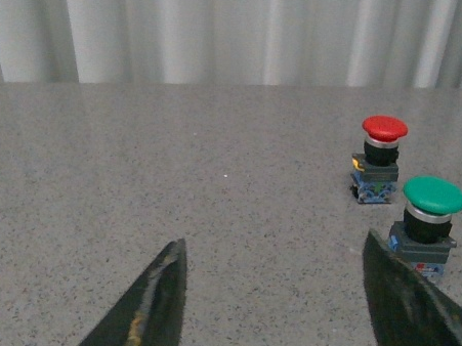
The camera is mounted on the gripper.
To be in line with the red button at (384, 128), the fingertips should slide 12.4 centimeters to the right.
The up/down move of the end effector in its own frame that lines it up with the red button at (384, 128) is 8.0 centimeters down.
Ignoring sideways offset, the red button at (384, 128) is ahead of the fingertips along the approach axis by 24.1 centimeters.
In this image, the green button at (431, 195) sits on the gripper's right.
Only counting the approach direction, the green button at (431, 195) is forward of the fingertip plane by 14.0 centimeters.
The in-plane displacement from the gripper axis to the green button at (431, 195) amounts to 12.2 centimeters to the right and 8.0 centimeters down.
